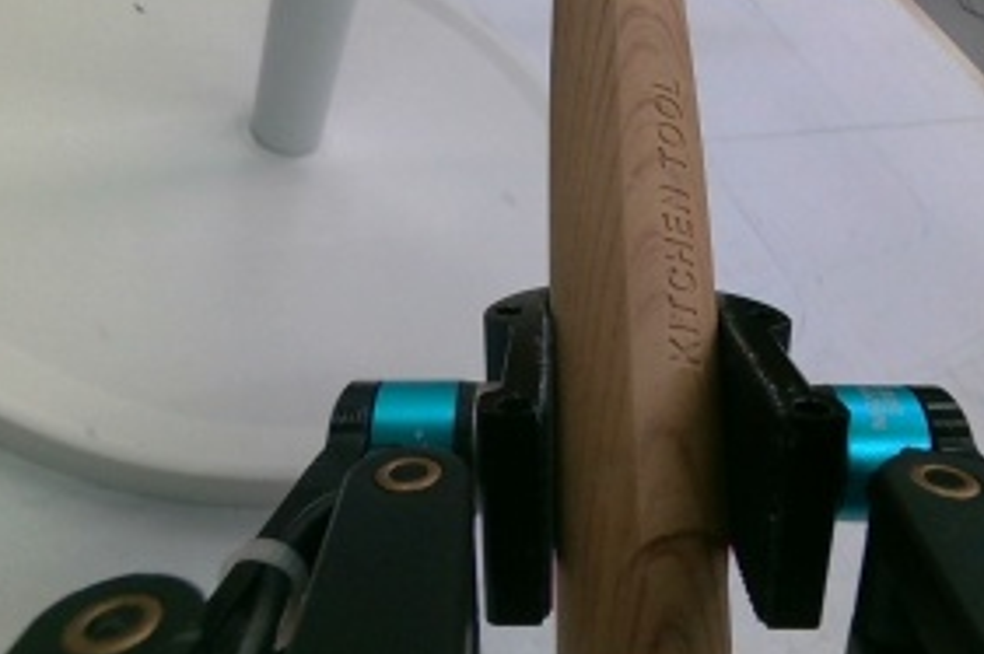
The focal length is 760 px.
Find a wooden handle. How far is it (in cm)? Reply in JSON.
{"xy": [642, 550], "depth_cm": 8.3}
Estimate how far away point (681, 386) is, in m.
0.091
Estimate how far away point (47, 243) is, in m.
0.166
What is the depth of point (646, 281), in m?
0.092
